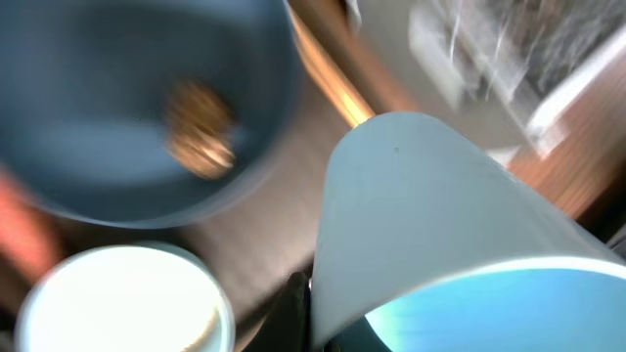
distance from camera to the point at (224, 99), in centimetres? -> 23.2 cm
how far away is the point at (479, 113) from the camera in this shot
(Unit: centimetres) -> 21.1 cm
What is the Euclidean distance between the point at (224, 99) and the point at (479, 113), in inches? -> 7.0 in
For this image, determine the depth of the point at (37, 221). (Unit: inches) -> 8.5 in
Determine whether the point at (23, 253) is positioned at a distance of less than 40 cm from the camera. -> yes
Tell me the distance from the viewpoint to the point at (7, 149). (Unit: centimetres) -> 19.6 cm
